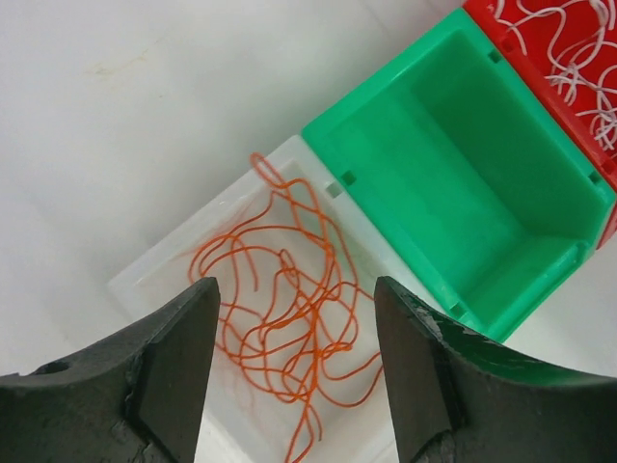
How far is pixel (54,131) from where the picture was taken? 27.3 cm.
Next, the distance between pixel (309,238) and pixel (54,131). 18.5 cm.
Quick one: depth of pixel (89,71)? 28.0 cm.
